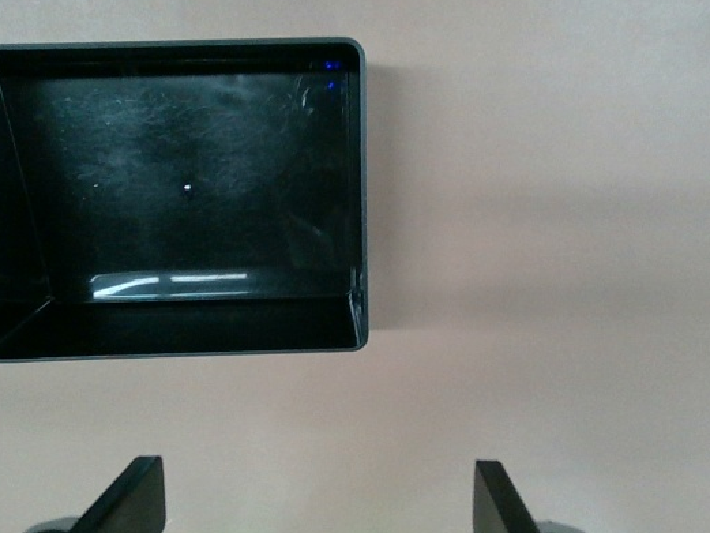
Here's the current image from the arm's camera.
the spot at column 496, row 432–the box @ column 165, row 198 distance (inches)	16
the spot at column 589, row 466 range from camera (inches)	23
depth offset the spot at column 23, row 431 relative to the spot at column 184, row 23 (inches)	4
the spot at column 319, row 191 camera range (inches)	19
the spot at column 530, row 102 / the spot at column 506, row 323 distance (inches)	8
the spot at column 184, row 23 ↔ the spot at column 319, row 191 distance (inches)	7
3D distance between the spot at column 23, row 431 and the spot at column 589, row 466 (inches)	24
